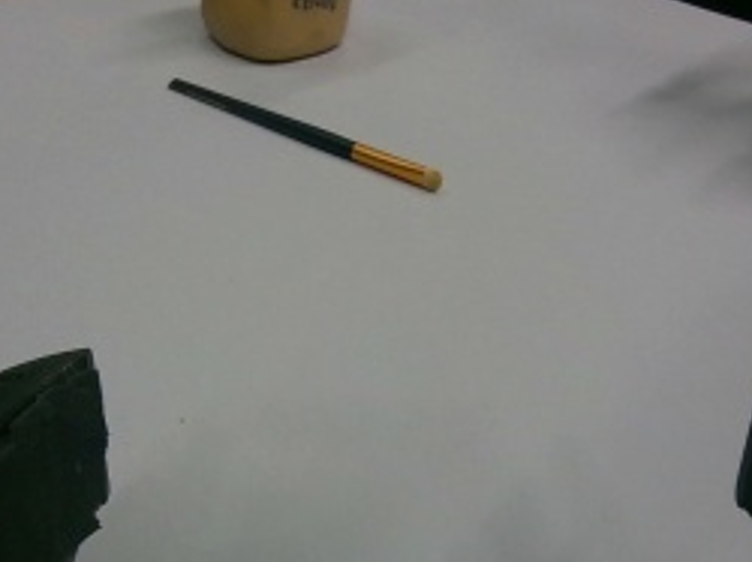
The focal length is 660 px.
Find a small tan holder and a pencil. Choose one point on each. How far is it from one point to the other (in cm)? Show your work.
Small tan holder: at (275, 28), depth ≈ 34.6 cm
Pencil: at (323, 139), depth ≈ 29.7 cm
Difference in the image plane ≈ 8.1 cm
Depth difference = 34.6 - 29.7 = 4.9 cm
Distance = sqrt(difference in the image plane^2 + depth difference^2) = sqrt(8.1^2 + 4.9^2) = 9.5 cm
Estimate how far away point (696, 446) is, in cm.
19.8
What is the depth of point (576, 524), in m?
0.173
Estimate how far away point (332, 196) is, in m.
0.273
